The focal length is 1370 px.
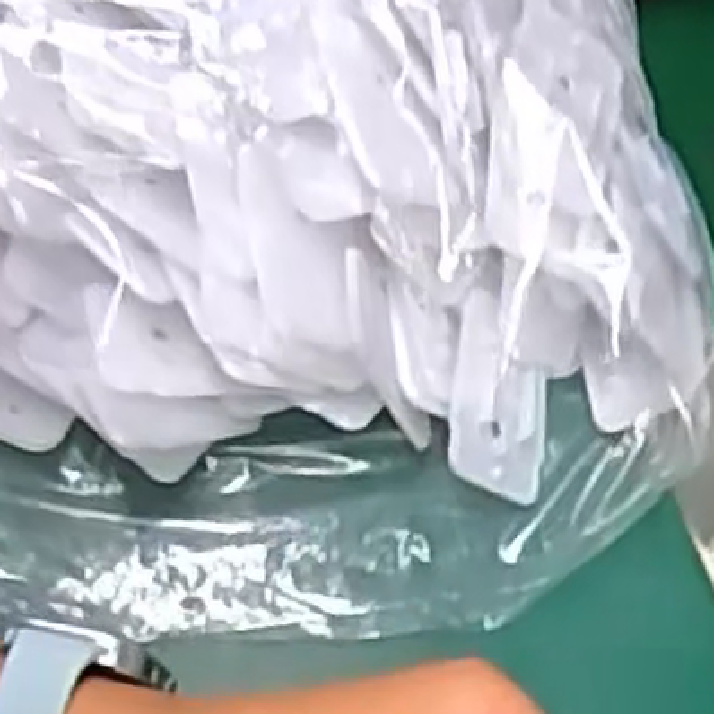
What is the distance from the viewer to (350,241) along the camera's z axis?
0.443 metres

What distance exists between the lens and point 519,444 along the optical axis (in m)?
0.461

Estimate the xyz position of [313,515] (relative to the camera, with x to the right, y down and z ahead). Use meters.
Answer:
(-0.015, 0.053, 0.459)

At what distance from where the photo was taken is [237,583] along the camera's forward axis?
446mm

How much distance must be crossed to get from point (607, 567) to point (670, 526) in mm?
26

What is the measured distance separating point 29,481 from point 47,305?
0.060 m

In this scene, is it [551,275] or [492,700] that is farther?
[551,275]

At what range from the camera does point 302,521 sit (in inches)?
18.02

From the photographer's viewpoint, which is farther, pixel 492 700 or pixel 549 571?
pixel 549 571

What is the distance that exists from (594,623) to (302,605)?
3.75 inches

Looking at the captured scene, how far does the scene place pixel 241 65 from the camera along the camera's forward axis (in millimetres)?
427

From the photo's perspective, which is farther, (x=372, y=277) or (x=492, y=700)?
(x=372, y=277)

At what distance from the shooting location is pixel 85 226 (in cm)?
44.1

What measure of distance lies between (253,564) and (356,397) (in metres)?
0.064

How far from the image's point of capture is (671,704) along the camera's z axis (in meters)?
0.429

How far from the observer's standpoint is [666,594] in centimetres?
44.5

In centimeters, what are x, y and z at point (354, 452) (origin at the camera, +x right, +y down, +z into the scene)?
(-0.1, 3.3, 47.0)

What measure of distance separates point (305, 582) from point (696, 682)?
131mm

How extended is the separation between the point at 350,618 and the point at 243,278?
4.46 inches

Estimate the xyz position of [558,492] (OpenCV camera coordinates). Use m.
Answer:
(0.069, 0.046, 0.463)

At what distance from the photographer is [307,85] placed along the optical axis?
17.05 inches
